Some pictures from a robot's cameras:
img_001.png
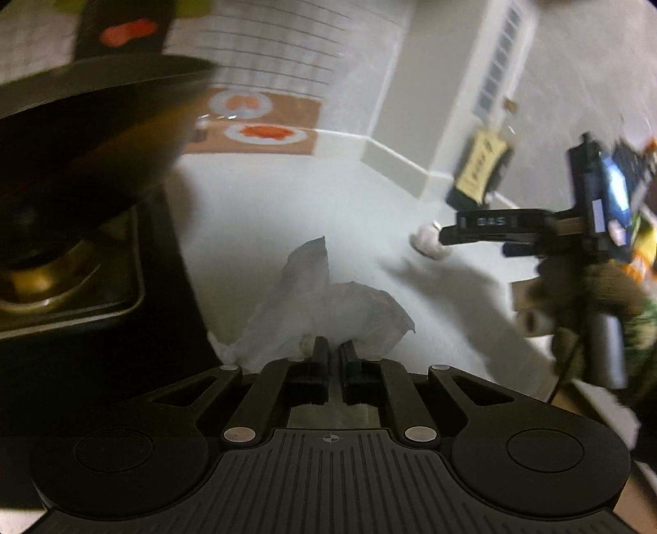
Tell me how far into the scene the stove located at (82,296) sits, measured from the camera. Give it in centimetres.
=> 17.7 centimeters
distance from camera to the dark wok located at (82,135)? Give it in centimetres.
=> 8.2 centimeters
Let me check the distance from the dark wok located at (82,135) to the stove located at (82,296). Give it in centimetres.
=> 14.9 centimeters
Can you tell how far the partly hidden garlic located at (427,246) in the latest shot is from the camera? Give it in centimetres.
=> 38.9 centimeters
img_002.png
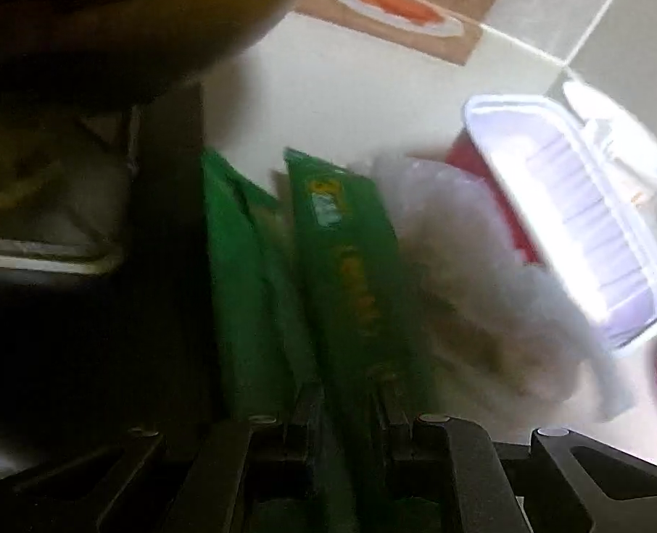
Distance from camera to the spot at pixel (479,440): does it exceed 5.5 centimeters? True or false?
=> true
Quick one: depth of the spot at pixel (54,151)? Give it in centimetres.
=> 24.2 centimeters
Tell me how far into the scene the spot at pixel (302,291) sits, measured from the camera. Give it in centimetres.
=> 24.3 centimeters
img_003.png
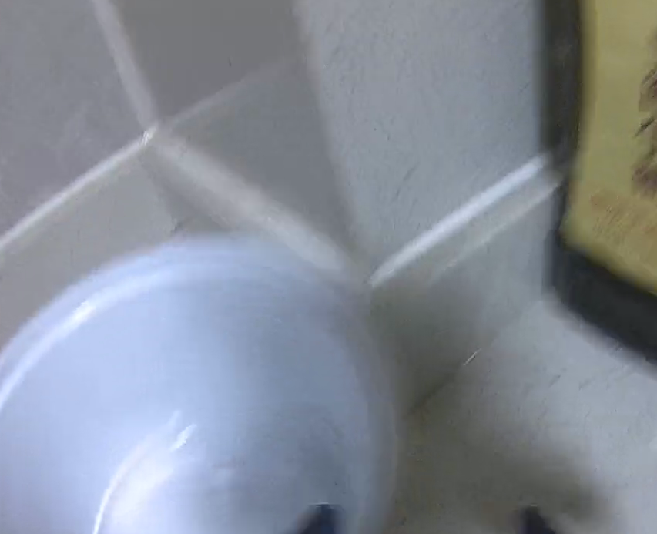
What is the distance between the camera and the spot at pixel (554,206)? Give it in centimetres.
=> 21.1 centimeters
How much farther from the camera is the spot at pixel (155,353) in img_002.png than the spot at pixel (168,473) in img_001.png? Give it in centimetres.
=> 16.0 centimeters
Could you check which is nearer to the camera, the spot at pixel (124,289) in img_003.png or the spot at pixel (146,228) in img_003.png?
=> the spot at pixel (124,289) in img_003.png
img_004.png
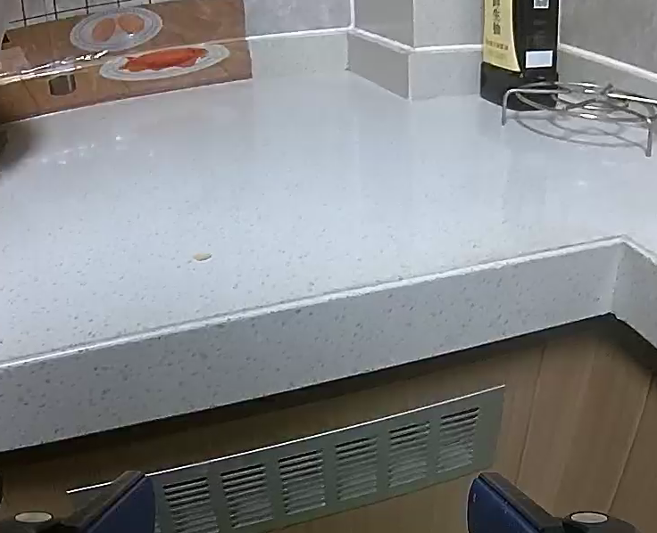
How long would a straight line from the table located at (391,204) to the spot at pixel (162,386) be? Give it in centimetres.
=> 21.4 centimeters
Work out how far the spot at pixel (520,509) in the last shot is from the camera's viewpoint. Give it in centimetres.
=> 10.4 centimeters
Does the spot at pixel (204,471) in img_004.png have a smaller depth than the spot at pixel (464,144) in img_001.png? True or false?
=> true
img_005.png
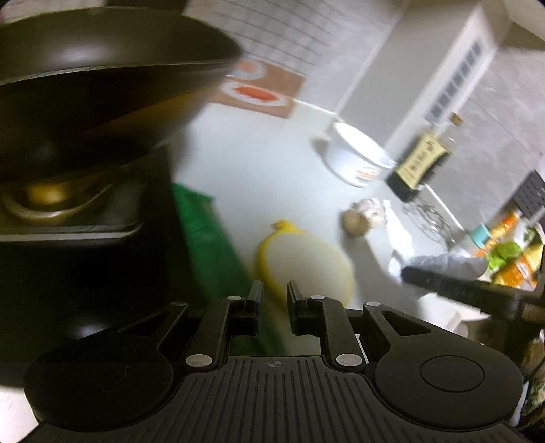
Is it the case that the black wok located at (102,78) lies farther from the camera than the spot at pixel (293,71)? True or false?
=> false
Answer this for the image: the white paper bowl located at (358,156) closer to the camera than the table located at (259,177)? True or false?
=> false
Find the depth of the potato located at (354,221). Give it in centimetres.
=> 37.1 centimeters
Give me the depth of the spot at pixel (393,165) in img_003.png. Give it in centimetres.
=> 17.5 centimeters
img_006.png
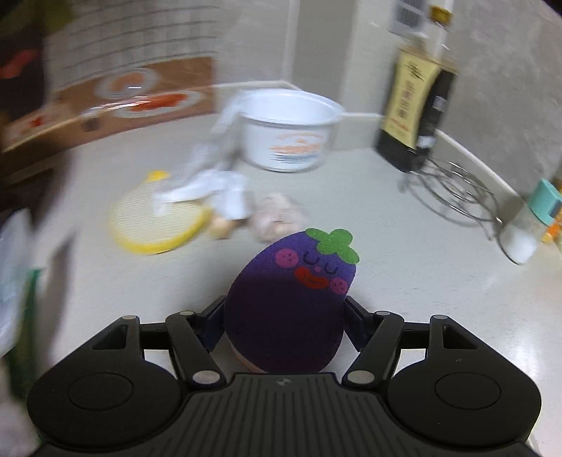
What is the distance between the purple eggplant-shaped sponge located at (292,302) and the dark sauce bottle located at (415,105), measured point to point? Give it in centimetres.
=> 33.1 centimeters
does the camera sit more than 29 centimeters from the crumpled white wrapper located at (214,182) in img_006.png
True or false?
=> false
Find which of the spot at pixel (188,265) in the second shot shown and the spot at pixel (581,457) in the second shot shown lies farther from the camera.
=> the spot at pixel (188,265) in the second shot shown
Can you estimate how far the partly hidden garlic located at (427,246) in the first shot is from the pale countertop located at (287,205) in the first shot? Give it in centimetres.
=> 19.5 centimeters
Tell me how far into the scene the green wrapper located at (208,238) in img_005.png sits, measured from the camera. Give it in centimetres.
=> 22.7 centimeters
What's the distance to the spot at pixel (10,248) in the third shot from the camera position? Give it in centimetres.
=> 28.7 centimeters
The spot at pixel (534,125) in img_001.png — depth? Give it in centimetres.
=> 50.8 centimeters
